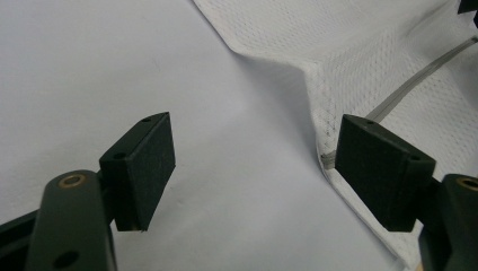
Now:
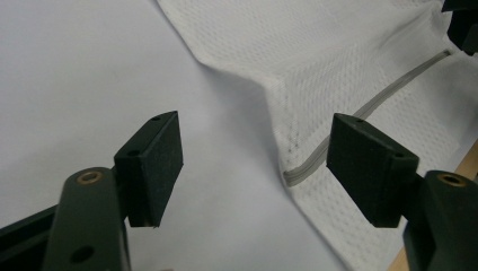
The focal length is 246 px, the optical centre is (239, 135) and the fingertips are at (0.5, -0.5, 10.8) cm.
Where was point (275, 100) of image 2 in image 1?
[314, 84]
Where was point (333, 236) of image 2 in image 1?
[371, 218]
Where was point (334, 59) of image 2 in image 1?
[363, 46]
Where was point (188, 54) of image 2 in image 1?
[222, 44]
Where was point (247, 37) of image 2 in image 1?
[276, 27]
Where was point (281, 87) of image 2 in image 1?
[319, 71]
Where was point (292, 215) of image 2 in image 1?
[329, 197]
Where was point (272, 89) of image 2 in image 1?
[311, 73]
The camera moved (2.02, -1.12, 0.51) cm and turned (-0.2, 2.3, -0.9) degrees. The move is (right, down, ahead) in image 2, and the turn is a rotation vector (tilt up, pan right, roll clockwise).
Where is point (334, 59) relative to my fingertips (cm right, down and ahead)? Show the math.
Match in image 1: (363, 46)
Lens distortion: small
Corrected for the turn = (363, 46) rotated by (0.2, -2.3, 0.9) degrees = (352, 49)
Disparity in x = 352 − 334 = 18 px
Pixels from centre = 352 − 239 = 113 px
Depth = (focal length × move right − pixels from centre × move ahead) ÷ disparity = (246 × 2.02 − 113 × 0.51) ÷ 18 = (496.92 − 57.63) ÷ 18 = 439.29 ÷ 18 = 24.4 cm
Right of the camera = (x − centre x) × depth ÷ focal length = (334 − 239) × 24.4 ÷ 246 = 9.4 cm
Down from the camera = (y − centre y) × depth ÷ focal length = (59 − 135) × 24.4 ÷ 246 = -7.5 cm
Offset = (right, down, depth) − fingertips = (9.4, -7.5, 24.4) − (0.5, -0.5, 10.8) = (8.9, -7.0, 13.6) cm
Would closing now pinch that exact spot? no
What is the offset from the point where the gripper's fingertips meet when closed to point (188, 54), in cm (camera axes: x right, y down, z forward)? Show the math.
Match in image 1: (222, 44)
Lens distortion: small
Corrected for the turn = (222, 44) rotated by (0.2, -2.3, 0.9) degrees = (213, 42)
Disparity in x = 213 − 188 = 25 px
Pixels from centre = 213 − 239 = -26 px
Depth = (focal length × move right − pixels from centre × move ahead) ÷ disparity = (246 × 2.02 − (-26) × 0.51) ÷ 25 = (496.92 − (-13.26)) ÷ 25 = 510.18 ÷ 25 = 20.4 cm
Right of the camera = (x − centre x) × depth ÷ focal length = (188 − 239) × 20.4 ÷ 246 = -4.2 cm
Down from the camera = (y − centre y) × depth ÷ focal length = (54 − 135) × 20.4 ÷ 246 = -6.7 cm
Offset = (right, down, depth) − fingertips = (-4.2, -6.7, 20.4) − (0.5, -0.5, 10.8) = (-4.7, -6.2, 9.6) cm
Would closing now pinch that exact spot? no
